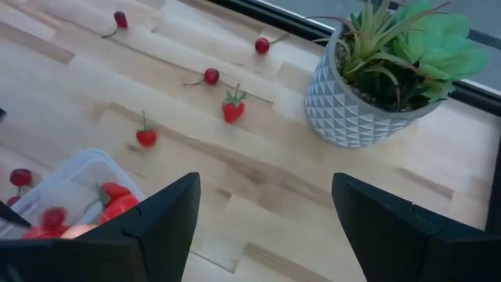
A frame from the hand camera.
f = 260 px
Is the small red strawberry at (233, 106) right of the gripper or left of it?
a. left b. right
a. left
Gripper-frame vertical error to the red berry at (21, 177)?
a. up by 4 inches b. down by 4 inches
b. down by 4 inches
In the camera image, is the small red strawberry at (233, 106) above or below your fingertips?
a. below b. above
b. above
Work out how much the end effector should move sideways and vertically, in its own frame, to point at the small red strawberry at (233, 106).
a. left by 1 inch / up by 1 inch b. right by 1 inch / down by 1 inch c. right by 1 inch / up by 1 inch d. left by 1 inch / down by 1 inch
d. left by 1 inch / down by 1 inch
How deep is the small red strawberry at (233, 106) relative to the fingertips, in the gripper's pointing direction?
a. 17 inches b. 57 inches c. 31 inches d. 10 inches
d. 10 inches
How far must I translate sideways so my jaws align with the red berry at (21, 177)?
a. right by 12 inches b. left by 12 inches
b. left by 12 inches
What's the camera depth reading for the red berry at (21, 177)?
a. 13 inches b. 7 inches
a. 13 inches
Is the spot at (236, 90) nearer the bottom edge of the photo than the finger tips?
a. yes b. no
b. no
